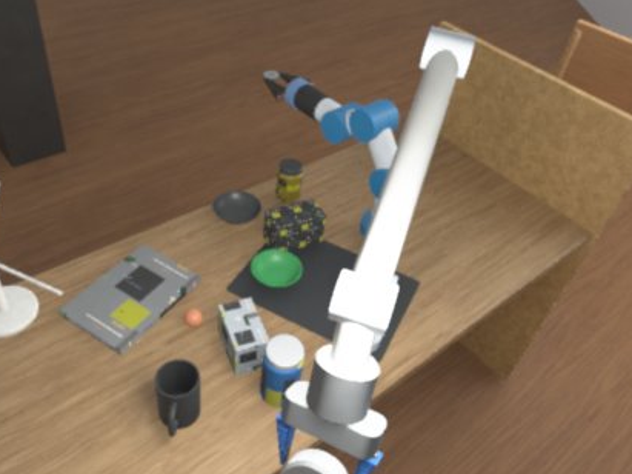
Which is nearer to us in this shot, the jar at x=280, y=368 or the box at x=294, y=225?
jar
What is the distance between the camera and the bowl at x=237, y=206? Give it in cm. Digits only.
139
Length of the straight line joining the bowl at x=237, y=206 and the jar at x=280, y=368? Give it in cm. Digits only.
56
